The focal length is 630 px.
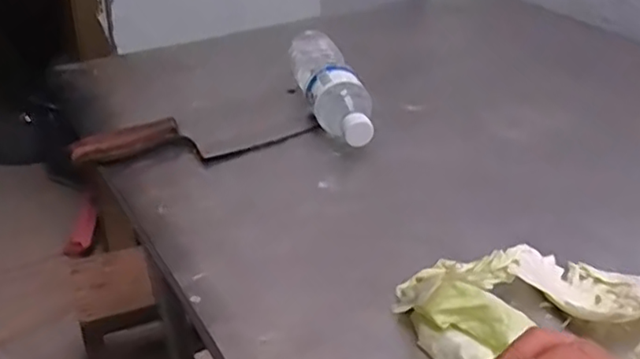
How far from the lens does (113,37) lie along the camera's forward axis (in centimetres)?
154.2

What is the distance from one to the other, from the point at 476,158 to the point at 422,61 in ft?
0.881

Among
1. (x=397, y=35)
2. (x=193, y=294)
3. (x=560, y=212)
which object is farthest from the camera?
(x=397, y=35)

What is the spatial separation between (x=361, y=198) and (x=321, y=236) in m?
0.076

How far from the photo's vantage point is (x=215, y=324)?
0.483 m

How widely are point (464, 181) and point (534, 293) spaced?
0.548 ft

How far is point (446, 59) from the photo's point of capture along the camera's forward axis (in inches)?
35.90

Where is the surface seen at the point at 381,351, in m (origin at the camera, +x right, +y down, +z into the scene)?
(0.045, 0.125, 0.457)

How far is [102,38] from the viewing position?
5.038 ft

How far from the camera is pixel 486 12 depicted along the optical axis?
3.541 feet

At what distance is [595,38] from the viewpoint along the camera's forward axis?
3.104ft

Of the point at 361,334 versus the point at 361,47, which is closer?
the point at 361,334

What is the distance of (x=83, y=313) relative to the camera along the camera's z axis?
4.135 feet

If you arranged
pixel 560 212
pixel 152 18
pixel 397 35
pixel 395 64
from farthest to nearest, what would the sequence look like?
pixel 152 18, pixel 397 35, pixel 395 64, pixel 560 212

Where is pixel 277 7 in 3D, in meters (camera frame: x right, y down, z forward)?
(-0.141, -0.576, 2.103)

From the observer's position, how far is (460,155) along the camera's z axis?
2.271ft

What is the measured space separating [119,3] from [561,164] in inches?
47.42

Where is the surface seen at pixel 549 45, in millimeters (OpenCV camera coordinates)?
(340, -199, 931)

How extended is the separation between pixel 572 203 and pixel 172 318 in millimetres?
751

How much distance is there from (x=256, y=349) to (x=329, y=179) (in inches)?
9.51

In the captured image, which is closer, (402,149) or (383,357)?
(383,357)

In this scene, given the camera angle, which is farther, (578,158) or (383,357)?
(578,158)

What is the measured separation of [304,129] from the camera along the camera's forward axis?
29.36 inches
